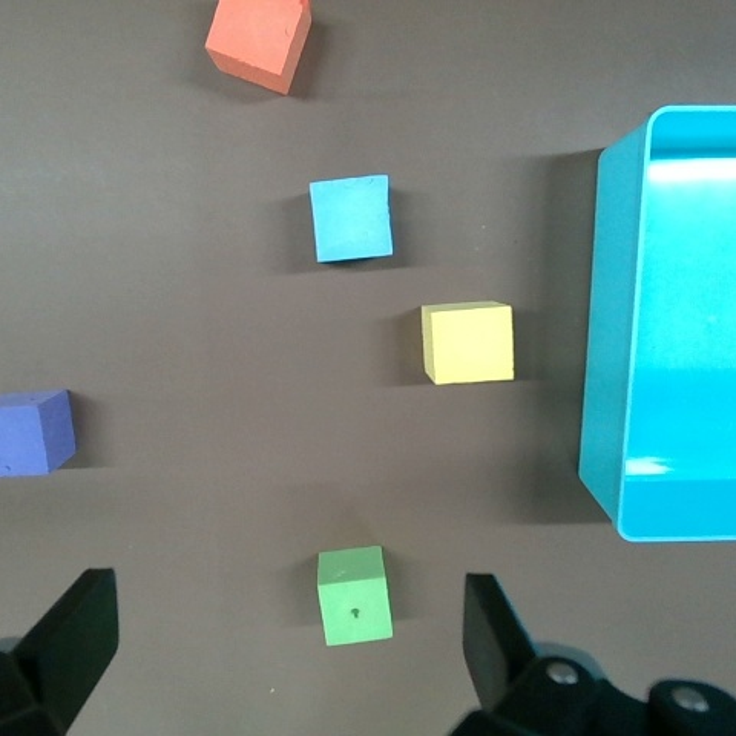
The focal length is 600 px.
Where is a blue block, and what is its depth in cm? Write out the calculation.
Position in the image: (19, 433)
Edge pixels: (17, 392), (22, 473)
Size in pixels = √((22 − 17)² + (473 − 392)²) = 81 px
True size ≈ 7.2 cm
Distance from the camera = focal length × true size ÷ size in pixels = 600 × 7.2 ÷ 81 = 53.3 cm
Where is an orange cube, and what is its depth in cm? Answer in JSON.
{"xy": [258, 37], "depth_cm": 43.0}
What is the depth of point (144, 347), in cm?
53.5
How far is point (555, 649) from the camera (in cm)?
58.7
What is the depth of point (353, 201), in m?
0.455
